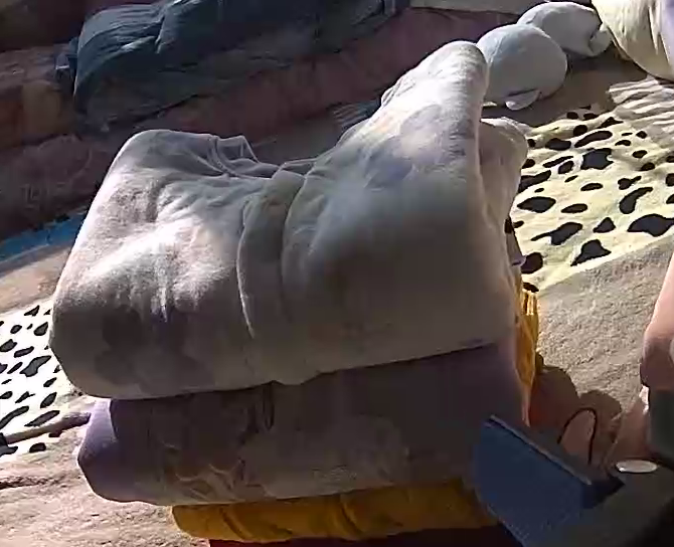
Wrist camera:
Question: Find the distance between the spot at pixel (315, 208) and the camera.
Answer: 31.1 centimeters

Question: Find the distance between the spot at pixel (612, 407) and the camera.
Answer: 42.9 centimeters

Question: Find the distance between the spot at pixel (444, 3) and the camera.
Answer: 105.0 centimeters

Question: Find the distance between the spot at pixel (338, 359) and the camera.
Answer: 29.1 centimeters

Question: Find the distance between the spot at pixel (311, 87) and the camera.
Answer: 106.0 centimeters

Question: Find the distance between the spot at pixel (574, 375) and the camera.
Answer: 46.4 centimeters

